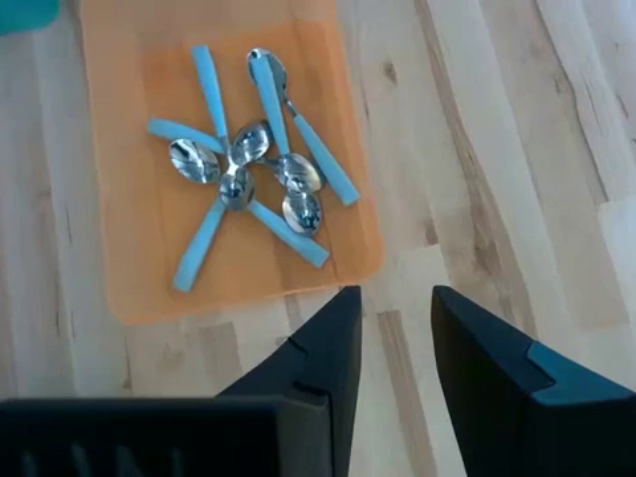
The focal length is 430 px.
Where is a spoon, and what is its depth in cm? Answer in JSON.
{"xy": [265, 65], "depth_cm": 36.2}
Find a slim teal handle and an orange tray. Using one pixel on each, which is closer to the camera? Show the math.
Slim teal handle: pixel (306, 247), depth: about 34.5 cm
Orange tray: pixel (142, 32), depth: about 38.5 cm
Compare the depths: 34.5 < 38.5
Answer: slim teal handle
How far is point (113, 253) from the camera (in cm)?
35.6
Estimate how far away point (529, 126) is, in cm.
36.8
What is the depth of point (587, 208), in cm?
35.7
